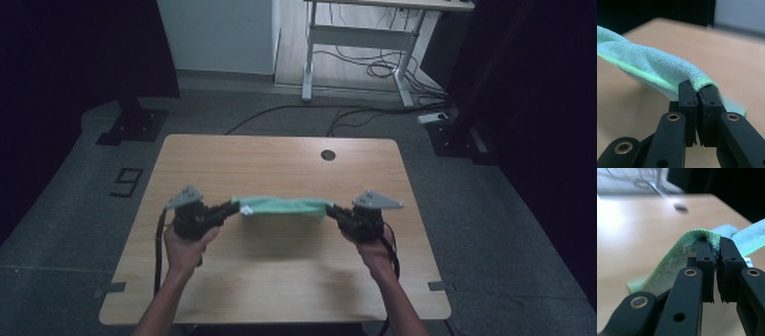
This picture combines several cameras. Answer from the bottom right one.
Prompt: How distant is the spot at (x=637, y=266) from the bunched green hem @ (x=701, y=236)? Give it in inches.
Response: roughly 8.0 in

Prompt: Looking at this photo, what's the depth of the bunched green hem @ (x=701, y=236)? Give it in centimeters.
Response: roughly 11.5 cm

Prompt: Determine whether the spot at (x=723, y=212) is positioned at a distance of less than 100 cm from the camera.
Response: yes

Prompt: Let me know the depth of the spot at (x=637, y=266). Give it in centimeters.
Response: roughly 29.1 cm

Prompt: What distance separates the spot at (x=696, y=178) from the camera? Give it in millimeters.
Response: roughly 1369 mm

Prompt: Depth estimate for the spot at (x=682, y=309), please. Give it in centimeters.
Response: roughly 5.3 cm

